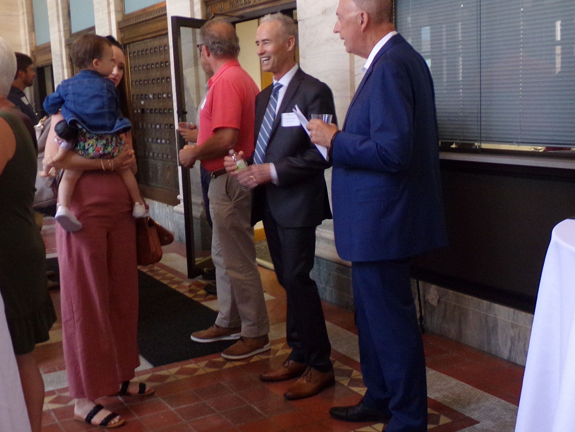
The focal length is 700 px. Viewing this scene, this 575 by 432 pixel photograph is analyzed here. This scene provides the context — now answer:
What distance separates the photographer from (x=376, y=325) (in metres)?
2.85

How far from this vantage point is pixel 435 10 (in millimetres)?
4287

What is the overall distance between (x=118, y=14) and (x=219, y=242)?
5781 mm

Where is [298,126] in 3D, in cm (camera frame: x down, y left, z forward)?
(-43, -5, 337)

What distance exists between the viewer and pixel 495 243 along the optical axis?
3.99m

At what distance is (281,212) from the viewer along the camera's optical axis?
3.45 meters

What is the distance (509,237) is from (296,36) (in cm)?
165

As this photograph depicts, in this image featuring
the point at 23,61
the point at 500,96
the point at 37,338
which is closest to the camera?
the point at 37,338

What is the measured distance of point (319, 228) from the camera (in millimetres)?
5155

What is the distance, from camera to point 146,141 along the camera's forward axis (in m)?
8.78

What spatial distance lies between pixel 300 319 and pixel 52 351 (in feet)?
5.85

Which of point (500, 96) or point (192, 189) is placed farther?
point (192, 189)

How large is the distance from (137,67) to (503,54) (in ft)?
18.8

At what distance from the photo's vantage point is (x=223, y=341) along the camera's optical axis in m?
4.40

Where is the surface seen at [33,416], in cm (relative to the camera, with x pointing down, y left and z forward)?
(74, 94, 261)

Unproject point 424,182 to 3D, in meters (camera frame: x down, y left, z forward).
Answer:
(-0.13, -0.54, 2.76)

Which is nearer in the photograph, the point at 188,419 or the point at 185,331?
the point at 188,419

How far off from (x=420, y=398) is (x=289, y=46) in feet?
5.92

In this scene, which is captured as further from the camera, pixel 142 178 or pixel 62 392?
pixel 142 178

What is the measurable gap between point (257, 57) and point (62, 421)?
648cm

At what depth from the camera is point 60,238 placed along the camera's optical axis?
3.26m

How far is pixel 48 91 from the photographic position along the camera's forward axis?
41.0ft

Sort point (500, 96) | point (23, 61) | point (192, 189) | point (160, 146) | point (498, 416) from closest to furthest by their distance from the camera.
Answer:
point (498, 416) < point (500, 96) < point (23, 61) < point (192, 189) < point (160, 146)
